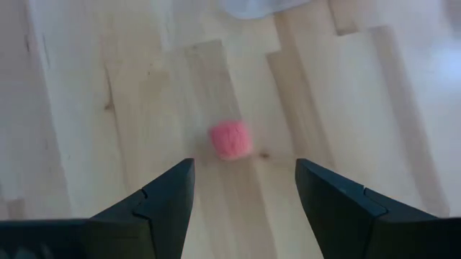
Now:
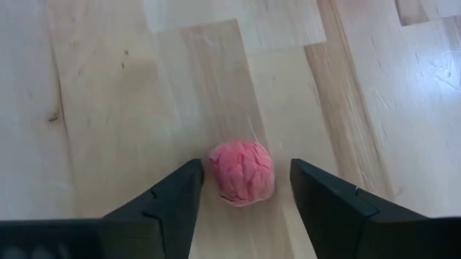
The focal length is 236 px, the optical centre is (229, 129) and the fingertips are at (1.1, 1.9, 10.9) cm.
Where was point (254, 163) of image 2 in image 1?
[235, 132]
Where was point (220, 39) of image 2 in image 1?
[209, 53]
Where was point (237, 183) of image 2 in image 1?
[225, 145]
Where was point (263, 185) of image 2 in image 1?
[241, 145]
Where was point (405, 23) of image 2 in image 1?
[340, 34]
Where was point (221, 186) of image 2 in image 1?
[215, 148]
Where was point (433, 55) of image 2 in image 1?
[361, 56]
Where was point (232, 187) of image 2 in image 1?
[222, 148]
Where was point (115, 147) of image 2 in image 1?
[145, 126]
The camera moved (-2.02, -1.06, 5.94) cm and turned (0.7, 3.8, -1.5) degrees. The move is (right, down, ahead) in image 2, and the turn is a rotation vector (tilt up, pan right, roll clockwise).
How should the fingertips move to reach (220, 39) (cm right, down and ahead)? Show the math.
In image 1: (209, 53)
Lens distortion: small
Without the rotation = (209, 53) rotated by (-0.7, -3.8, 1.5) degrees = (195, 55)
Disparity in x = 195 - 220 = -25 px
Pixels from centre = 195 - 229 = -34 px
Depth = (focal length · move right - pixels from centre · move ahead) / disparity = (236 · (-2.02) - (-34) · 5.94) / (-25) = (-476.72 - (-201.96)) / (-25) = -274.76 / (-25) = 11.0 cm
Right of the camera = (x - centre x) · depth / focal length = (220 - 229) · 11.0 / 236 = -0.4 cm
Down from the camera = (y - centre y) · depth / focal length = (39 - 129) · 11.0 / 236 = -4.2 cm
Offset = (right, down, depth) - fingertips = (-0.4, -4.2, 11.0) - (1.1, 1.9, 10.9) = (-1.5, -6.1, 0.1) cm
Between the fingers? no
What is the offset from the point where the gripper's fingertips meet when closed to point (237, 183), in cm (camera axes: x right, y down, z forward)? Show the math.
In image 1: (225, 145)
Lens distortion: small
Without the rotation = (225, 145) rotated by (-0.7, -3.8, 1.5) degrees = (209, 148)
Disparity in y = 148 - 183 = -35 px
Pixels from centre = 148 - 129 = 19 px
Depth = (focal length · move down - pixels from centre · move ahead) / disparity = (236 · (-1.06) - 19 · 5.94) / (-35) = (-250.16 - 112.86) / (-35) = -363.02 / (-35) = 10.4 cm
Right of the camera = (x - centre x) · depth / focal length = (237 - 229) · 10.4 / 236 = 0.4 cm
Down from the camera = (y - centre y) · depth / focal length = (183 - 129) · 10.4 / 236 = 2.4 cm
Offset = (right, down, depth) - fingertips = (0.4, 2.4, 10.4) - (1.1, 1.9, 10.9) = (-0.7, 0.5, -0.5) cm
Between the fingers? yes
